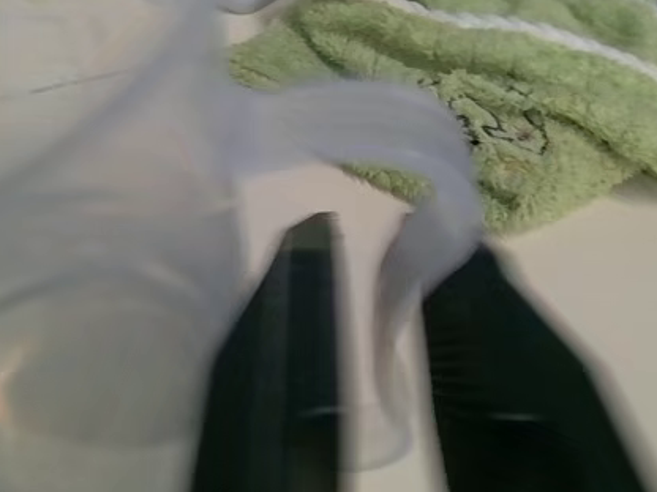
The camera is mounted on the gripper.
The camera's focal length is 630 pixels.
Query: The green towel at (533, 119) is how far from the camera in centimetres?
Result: 22 centimeters
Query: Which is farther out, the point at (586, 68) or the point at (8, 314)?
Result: the point at (586, 68)
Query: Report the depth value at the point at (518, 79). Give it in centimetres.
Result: 23 centimeters
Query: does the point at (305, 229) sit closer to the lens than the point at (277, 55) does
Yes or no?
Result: yes
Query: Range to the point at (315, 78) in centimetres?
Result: 24 centimeters
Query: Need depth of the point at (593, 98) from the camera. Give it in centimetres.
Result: 22 centimeters
